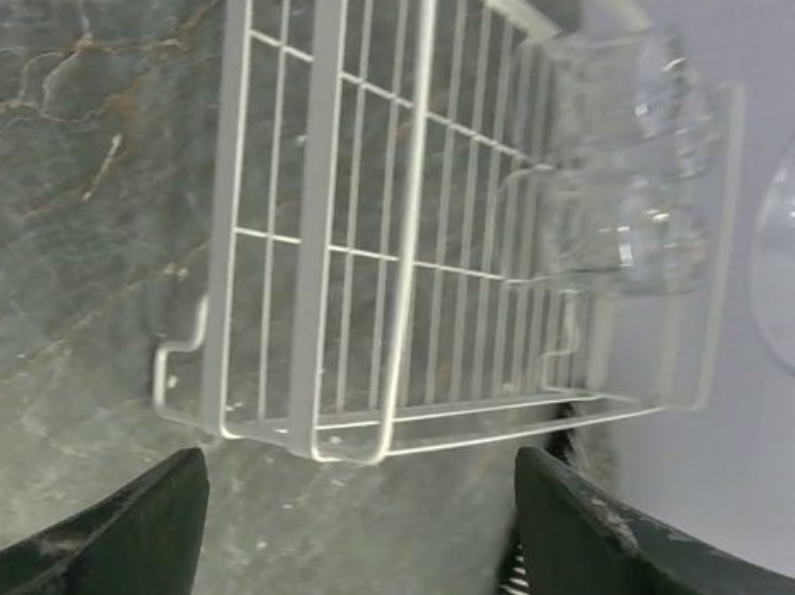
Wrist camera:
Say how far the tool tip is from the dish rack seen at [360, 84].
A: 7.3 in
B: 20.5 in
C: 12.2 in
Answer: C
